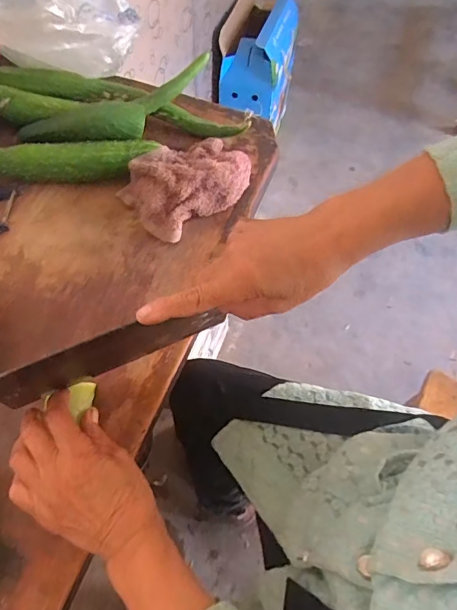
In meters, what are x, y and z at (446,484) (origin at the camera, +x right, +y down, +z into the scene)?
(0.125, 0.104, 0.293)

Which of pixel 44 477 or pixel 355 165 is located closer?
pixel 44 477

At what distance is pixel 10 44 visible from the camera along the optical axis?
0.442m

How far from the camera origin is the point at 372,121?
1653mm

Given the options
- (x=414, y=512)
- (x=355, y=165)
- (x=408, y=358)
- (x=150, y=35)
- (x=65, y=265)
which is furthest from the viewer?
(x=355, y=165)

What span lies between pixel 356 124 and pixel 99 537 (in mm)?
1619

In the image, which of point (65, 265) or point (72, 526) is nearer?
point (72, 526)

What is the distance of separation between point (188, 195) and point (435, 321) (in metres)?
0.982

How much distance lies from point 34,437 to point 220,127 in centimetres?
43.1

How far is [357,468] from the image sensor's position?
0.455m

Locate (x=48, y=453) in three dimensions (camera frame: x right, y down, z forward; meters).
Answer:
(-0.143, 0.116, 0.350)

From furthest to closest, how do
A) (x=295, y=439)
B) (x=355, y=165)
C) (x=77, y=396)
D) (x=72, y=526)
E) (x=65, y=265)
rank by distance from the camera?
(x=355, y=165) > (x=295, y=439) > (x=65, y=265) > (x=77, y=396) > (x=72, y=526)

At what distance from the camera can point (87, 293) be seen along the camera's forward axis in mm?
472

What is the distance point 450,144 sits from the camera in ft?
1.146

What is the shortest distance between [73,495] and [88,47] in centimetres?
45.2

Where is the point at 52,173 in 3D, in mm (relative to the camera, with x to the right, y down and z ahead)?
(-215, -160, 520)

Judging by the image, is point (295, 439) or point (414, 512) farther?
point (295, 439)

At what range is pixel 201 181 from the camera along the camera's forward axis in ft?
1.681

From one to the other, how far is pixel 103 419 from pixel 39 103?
423 millimetres

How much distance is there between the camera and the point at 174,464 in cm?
99.7

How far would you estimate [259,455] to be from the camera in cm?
56.6

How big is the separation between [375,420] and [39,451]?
35.1 cm

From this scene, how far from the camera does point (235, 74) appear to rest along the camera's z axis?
1315mm
